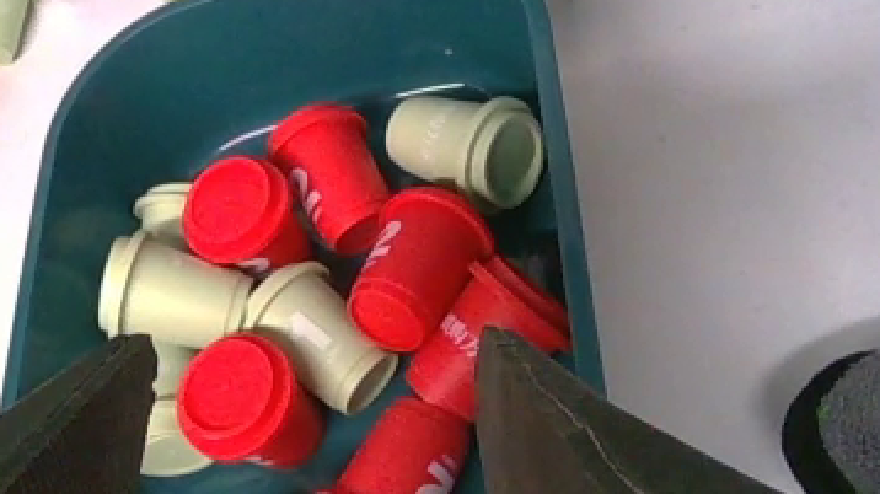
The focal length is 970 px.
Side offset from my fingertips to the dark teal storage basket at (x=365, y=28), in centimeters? right 2.2 centimeters
